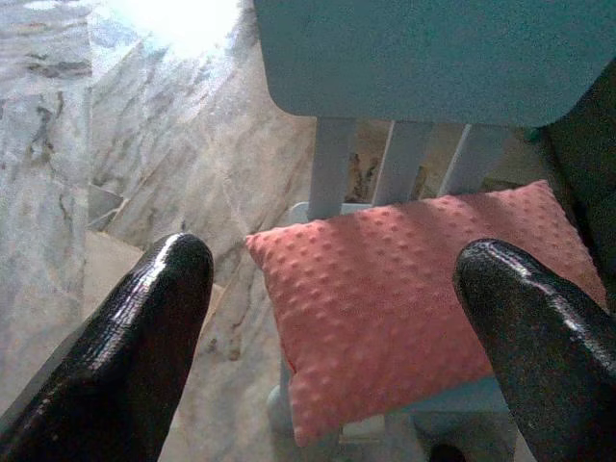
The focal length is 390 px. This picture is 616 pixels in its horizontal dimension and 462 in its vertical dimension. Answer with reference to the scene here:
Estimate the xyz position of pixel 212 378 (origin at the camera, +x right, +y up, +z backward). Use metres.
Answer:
(-0.200, -0.291, -0.773)

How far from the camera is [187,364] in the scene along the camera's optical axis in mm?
88

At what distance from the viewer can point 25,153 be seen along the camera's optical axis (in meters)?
1.004

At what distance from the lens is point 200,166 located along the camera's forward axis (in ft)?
3.313

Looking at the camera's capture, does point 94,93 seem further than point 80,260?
Yes

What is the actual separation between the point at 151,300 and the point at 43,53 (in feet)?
4.841

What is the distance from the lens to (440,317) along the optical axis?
440mm

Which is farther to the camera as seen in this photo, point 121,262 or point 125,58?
point 125,58

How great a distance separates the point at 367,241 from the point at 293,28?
0.248 meters

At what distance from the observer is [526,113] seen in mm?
448

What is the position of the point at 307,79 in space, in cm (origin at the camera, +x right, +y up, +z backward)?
(-0.6, 16.2, -41.5)

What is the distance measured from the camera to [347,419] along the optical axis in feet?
1.407

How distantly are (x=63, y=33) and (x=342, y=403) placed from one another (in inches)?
55.61

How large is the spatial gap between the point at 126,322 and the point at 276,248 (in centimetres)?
42.0

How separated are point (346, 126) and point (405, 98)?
0.076m

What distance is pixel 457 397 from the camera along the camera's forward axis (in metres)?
0.479

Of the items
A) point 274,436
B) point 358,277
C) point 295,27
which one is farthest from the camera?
point 274,436

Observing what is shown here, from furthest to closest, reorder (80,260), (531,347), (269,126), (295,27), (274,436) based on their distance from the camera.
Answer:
(269,126) > (80,260) > (274,436) > (295,27) > (531,347)

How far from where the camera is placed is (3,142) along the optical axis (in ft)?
3.339

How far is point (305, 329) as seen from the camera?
1.453 ft

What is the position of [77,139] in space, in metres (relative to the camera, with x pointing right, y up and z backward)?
(-0.627, 0.246, -1.034)

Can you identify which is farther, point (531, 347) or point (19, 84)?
point (19, 84)

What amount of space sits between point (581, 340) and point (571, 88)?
0.465m
